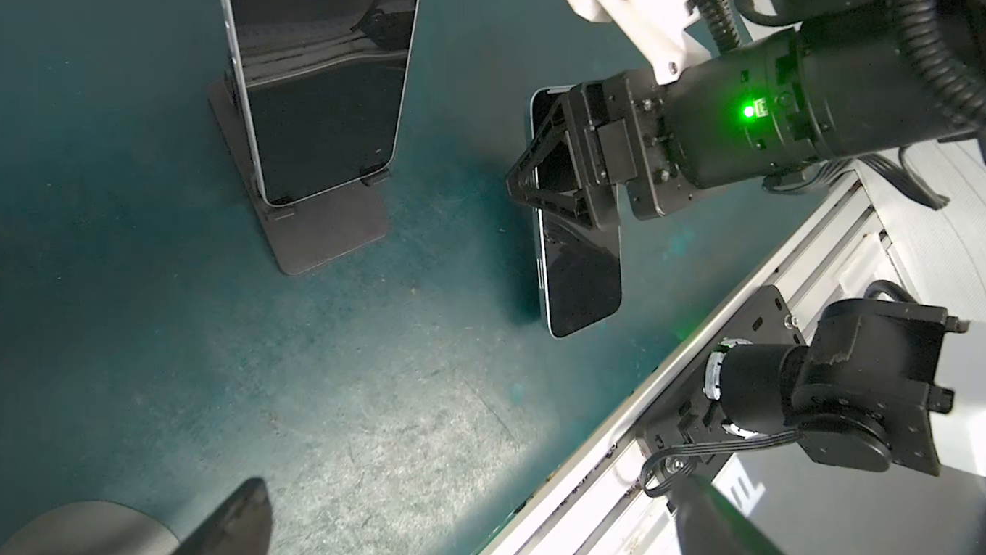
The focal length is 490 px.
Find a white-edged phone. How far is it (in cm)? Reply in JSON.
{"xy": [318, 31], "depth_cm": 18.0}
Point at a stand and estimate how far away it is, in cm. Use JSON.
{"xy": [329, 234], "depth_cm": 29.0}
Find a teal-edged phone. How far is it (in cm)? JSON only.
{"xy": [581, 279], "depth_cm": 33.2}
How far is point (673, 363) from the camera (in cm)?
38.5
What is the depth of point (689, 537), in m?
0.09
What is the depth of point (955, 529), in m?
0.49
